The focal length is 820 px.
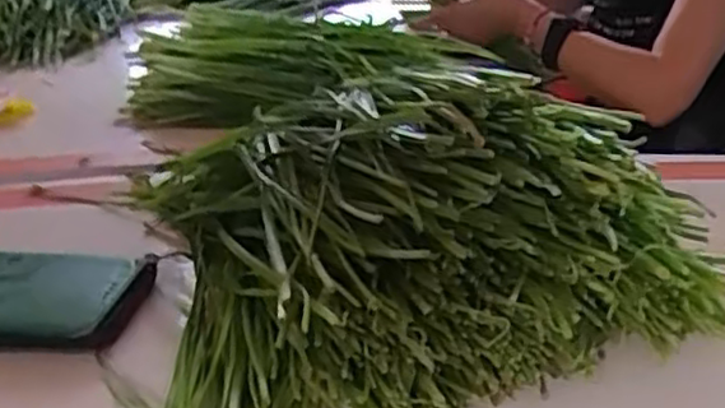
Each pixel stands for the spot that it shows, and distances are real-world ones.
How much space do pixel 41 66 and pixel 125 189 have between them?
337mm

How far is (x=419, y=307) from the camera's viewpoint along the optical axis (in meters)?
0.346

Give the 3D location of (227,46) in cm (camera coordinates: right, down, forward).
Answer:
(-11.2, -13.2, 74.0)

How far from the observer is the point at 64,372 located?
0.406 meters

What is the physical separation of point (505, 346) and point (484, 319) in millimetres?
20

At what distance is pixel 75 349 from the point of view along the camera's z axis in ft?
1.374

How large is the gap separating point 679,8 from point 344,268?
0.744 m

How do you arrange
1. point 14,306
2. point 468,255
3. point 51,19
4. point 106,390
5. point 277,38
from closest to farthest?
1. point 468,255
2. point 106,390
3. point 14,306
4. point 277,38
5. point 51,19

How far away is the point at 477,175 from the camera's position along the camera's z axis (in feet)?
1.126

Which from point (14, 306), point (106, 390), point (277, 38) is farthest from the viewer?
point (277, 38)

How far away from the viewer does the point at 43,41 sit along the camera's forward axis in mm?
909

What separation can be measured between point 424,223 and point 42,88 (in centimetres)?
59.7

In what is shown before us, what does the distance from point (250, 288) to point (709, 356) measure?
0.227 m

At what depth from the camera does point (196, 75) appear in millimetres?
724

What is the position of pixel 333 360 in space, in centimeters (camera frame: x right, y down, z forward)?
(-1.2, 6.6, 34.7)

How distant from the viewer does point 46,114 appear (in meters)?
0.813

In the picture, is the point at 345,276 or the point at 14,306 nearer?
the point at 345,276

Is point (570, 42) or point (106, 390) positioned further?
point (570, 42)

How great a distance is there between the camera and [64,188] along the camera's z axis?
597 millimetres

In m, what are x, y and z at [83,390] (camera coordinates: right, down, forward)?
(-0.128, 0.087, 0.394)

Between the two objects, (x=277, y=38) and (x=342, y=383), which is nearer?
(x=342, y=383)

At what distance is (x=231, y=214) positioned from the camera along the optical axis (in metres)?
0.441

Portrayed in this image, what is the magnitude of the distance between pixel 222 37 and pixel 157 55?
58mm
